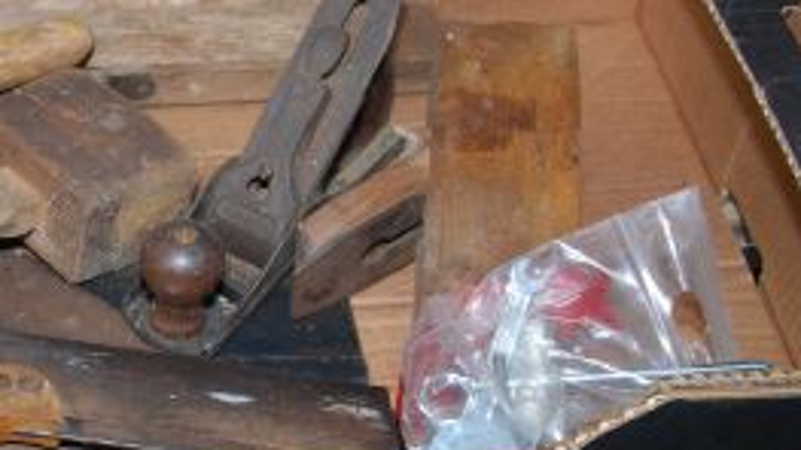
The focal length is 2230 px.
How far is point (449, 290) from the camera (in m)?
1.14
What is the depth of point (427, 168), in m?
1.19
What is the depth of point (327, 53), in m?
1.16
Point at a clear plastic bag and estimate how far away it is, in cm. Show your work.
Pixel: (564, 332)
Opposite edges: (403, 421), (714, 256)
Apparent size = √((714 - 403)² + (421 - 256)²) = 352 px
Actual size ≈ 17.7 cm
Depth = focal length × actual size / apparent size = 2230 × 17.7 / 352 = 112.1 cm
